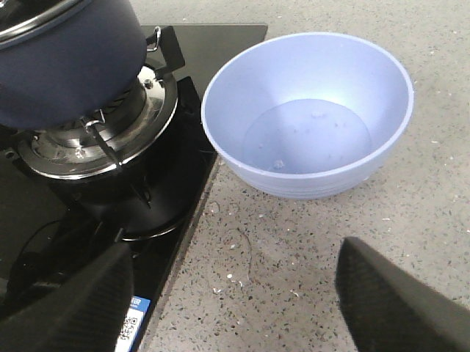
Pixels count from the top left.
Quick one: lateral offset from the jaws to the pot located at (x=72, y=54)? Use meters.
0.117 meters left.
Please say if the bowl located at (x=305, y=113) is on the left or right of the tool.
Right.
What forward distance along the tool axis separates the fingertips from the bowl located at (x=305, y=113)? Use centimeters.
Roughly 23.0 centimeters.
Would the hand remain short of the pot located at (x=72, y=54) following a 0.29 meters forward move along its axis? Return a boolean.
False
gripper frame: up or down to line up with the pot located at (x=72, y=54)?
Up.
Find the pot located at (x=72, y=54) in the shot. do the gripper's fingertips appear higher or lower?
Lower.
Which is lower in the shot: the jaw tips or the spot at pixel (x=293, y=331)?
The spot at pixel (x=293, y=331).
